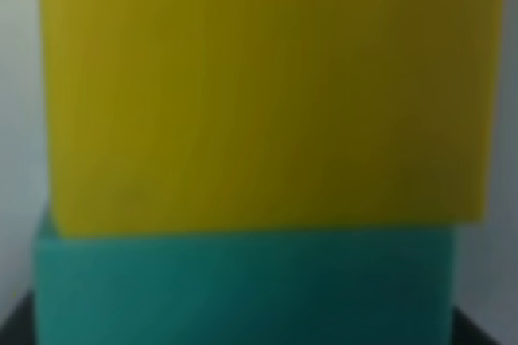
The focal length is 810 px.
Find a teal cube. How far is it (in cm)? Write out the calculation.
Pixel: (242, 325)
Endpoints: (35, 324), (449, 327)
Size in pixels = sqrt((449 - 35)^2 + (327 - 324)^2) = 414 px
Actual size: about 4.4 cm
Depth = focal length * actual size / size in pixels = 810 * 4.4 / 414 = 8.6 cm
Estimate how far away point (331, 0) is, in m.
0.079
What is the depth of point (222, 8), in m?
0.079
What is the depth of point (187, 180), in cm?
8.3
